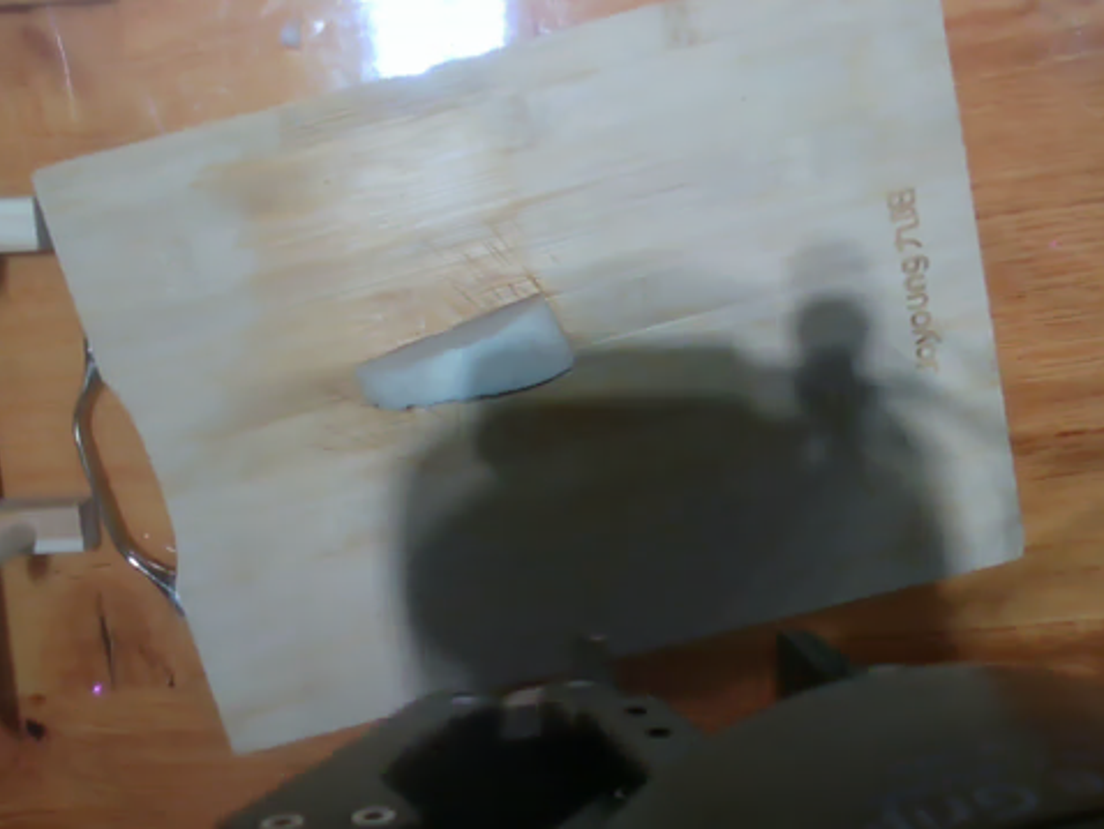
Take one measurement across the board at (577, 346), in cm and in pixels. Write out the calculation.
True size ≈ 32.3 cm
Opposite edges: (150, 453), (979, 246)
Size in the image = sqrt((979 - 150)^2 + (453 - 246)^2) = 854 px
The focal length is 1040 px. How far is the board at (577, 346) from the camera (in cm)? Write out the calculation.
Distance = focal length * true size / size in the image = 1040 * 32.3 / 854 = 39.3 cm
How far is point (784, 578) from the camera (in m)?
0.418
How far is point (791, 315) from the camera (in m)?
0.396
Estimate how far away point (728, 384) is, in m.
0.400
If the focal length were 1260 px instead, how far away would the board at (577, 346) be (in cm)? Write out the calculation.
Distance = focal length * true size / size in the image = 1260 * 32.3 / 854 = 47.7 cm
